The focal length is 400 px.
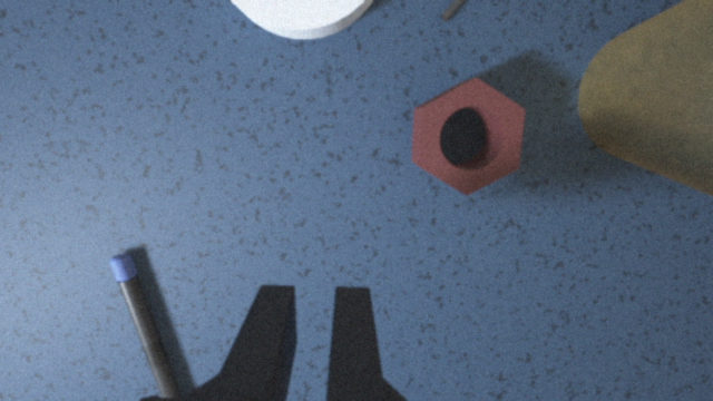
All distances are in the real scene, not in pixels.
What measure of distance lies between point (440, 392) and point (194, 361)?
0.397ft

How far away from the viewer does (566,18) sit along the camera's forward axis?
0.161m

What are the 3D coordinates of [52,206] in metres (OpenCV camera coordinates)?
(-0.133, 0.003, 0.175)

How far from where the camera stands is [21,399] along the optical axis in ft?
0.640

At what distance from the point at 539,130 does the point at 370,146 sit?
2.86 inches

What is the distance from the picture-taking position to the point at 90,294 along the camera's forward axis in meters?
0.184

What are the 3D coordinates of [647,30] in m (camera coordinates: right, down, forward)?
(0.095, -0.055, 0.130)

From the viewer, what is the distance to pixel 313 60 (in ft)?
0.536

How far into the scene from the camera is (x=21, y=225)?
176mm

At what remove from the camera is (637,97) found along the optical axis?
12.4 centimetres

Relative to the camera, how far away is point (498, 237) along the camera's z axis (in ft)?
0.594

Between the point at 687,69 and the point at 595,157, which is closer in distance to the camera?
the point at 687,69

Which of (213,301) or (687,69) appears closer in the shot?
(687,69)

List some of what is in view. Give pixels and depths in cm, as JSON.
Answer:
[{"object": "pen", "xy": [145, 325], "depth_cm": 17.9}, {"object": "nut", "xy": [496, 139], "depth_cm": 15.8}]

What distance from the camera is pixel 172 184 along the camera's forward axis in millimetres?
173

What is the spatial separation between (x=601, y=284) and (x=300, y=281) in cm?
14.0
